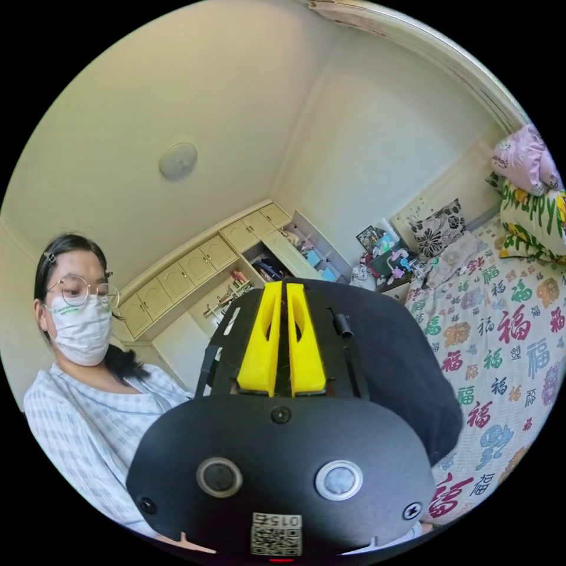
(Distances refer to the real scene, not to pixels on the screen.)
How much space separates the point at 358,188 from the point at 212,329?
2791 mm

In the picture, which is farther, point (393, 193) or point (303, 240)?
point (303, 240)

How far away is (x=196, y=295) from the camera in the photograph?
2233mm

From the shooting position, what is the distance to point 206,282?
2174 mm

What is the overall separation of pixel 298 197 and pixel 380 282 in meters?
1.751

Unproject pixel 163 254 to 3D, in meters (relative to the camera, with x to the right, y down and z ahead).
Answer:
(-1.558, -0.437, 1.838)

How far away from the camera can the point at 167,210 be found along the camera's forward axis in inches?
53.74

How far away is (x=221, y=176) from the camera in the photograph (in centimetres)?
155.7

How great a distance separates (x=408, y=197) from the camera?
1.305m

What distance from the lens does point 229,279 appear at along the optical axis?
8.637ft

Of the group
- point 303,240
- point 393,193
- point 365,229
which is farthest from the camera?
point 303,240

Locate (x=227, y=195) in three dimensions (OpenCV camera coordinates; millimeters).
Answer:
(-702, -1199, 1916)

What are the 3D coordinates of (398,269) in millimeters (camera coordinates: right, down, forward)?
(1247, -198, 1516)

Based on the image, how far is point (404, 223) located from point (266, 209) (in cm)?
212.5

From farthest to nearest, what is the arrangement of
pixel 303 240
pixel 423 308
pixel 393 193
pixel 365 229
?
pixel 303 240, pixel 365 229, pixel 393 193, pixel 423 308

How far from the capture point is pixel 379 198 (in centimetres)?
157.0

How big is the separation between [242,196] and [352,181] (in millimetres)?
1504

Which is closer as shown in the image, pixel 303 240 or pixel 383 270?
pixel 383 270

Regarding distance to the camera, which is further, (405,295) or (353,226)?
(353,226)

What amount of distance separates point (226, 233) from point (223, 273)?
1.979 ft

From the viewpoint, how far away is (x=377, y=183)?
147.2 centimetres

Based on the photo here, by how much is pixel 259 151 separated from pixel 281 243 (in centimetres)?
137.6

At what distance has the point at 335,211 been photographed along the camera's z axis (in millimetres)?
2115
